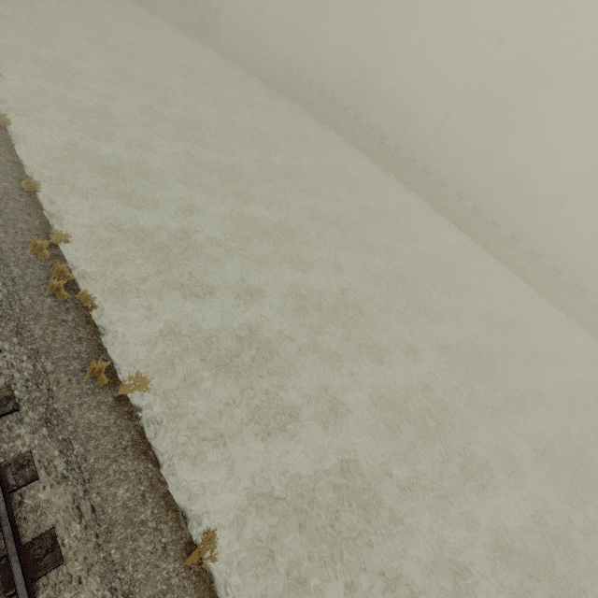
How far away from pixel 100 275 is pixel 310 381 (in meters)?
7.84

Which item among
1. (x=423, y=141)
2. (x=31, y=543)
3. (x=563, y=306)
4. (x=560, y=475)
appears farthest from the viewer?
(x=423, y=141)

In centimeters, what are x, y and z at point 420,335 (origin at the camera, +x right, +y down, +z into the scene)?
(578, 175, 1418)

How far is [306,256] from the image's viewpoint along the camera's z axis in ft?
49.2

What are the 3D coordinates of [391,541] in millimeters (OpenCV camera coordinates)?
(2463, 6488, 8000)

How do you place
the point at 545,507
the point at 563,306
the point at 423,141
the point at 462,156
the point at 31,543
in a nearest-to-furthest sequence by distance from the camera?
the point at 31,543 < the point at 545,507 < the point at 563,306 < the point at 423,141 < the point at 462,156

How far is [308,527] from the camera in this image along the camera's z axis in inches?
296

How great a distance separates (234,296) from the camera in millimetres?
11461

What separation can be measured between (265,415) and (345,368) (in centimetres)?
370

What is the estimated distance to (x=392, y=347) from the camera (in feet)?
42.7

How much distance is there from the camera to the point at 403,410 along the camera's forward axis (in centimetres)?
1100

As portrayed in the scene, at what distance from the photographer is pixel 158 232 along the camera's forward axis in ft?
39.8

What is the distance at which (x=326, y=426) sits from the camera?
31.0 ft

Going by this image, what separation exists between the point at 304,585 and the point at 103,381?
6.47 meters

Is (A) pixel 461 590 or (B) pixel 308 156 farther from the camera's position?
(B) pixel 308 156

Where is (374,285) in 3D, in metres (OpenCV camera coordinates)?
(3.89, -0.70, 15.45)

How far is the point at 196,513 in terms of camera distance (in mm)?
6680

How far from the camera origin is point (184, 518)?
6.33 m

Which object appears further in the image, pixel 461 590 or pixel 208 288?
pixel 208 288

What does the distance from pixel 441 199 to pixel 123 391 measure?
2734 centimetres

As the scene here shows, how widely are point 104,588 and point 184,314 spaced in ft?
22.2

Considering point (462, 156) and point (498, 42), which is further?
point (462, 156)
